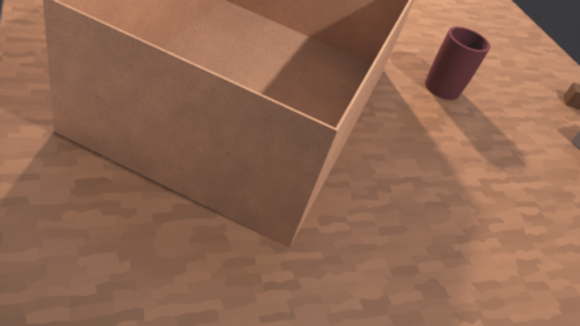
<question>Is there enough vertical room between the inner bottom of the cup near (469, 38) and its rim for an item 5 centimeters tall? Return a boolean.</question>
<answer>true</answer>
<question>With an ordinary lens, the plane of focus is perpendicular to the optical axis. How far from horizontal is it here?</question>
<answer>approximately 47 degrees</answer>
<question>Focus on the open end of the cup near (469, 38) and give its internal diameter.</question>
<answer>approximately 4 centimeters</answer>
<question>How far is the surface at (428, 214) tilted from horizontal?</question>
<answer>approximately 0 degrees</answer>
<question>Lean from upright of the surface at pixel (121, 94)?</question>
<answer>approximately 0 degrees</answer>
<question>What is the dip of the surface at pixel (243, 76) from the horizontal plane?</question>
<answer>approximately 0 degrees</answer>
